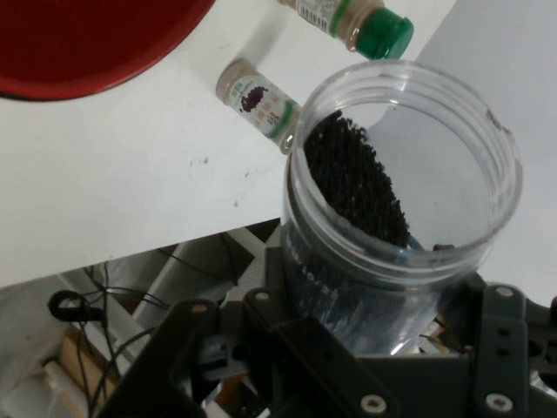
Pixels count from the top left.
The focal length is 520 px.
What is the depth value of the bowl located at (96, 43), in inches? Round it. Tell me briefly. The camera is separated from the bowl located at (96, 43) by 9 inches.
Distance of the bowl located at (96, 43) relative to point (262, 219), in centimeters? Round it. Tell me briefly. The distance of point (262, 219) from the bowl located at (96, 43) is about 48 centimeters.
